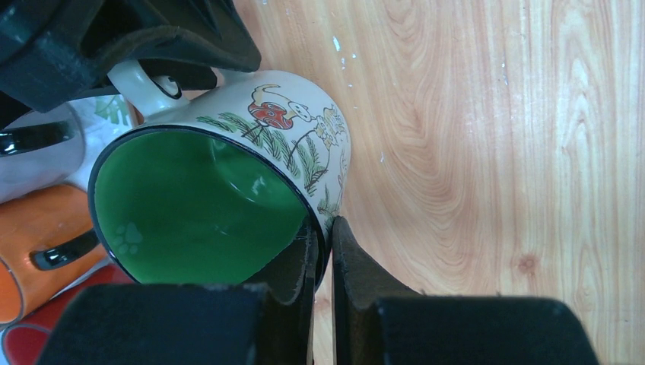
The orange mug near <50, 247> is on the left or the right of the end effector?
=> Left.
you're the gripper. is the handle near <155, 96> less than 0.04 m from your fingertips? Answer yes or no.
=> No.
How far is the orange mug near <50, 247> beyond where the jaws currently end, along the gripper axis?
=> 3.5 cm.
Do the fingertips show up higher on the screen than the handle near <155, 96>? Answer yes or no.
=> No.
